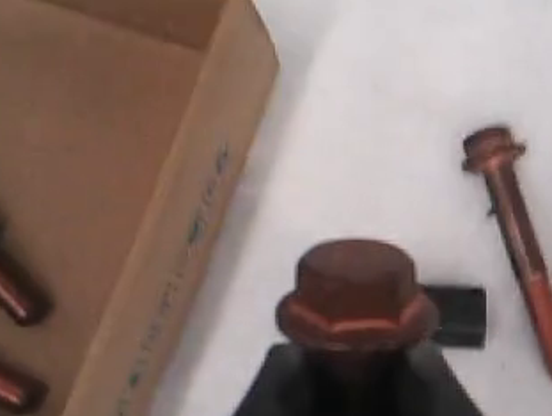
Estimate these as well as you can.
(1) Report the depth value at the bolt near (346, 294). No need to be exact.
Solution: Maybe 10 cm.
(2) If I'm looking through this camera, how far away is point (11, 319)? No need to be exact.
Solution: The camera is 29 cm from point (11, 319).
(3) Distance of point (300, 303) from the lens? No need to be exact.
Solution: Estimated at 10 cm.
